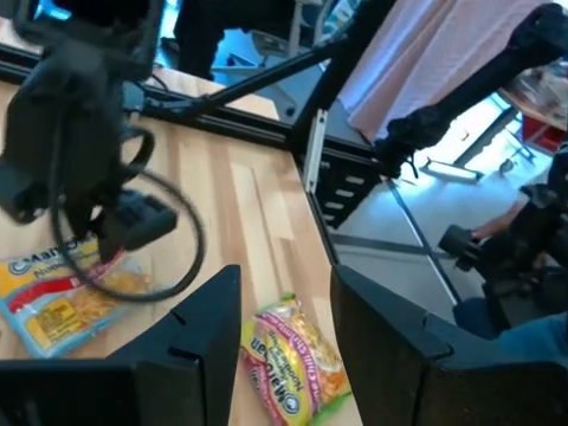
nearer the camera, pixel (x=369, y=70) or pixel (x=482, y=167)	Pixel (x=369, y=70).
depth to pixel (x=481, y=142)	3.72 m.
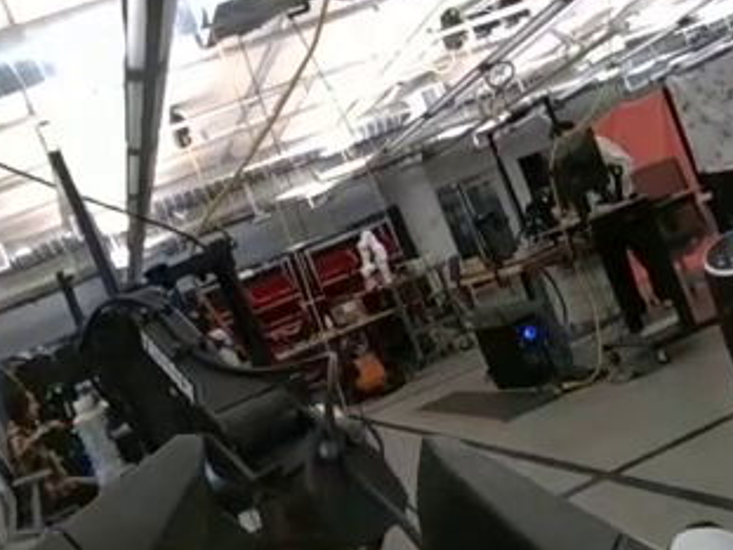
nearer the camera, pixel (x=456, y=168) or pixel (x=60, y=29)	Pixel (x=60, y=29).
depth to pixel (x=712, y=492)	3.27 m.
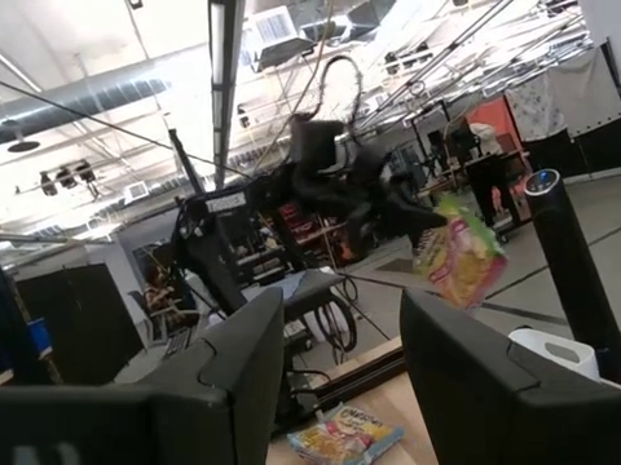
nearer the camera, pixel (x=61, y=229) or pixel (x=27, y=118)	Pixel (x=27, y=118).
depth to pixel (x=56, y=196)	4.95 m.
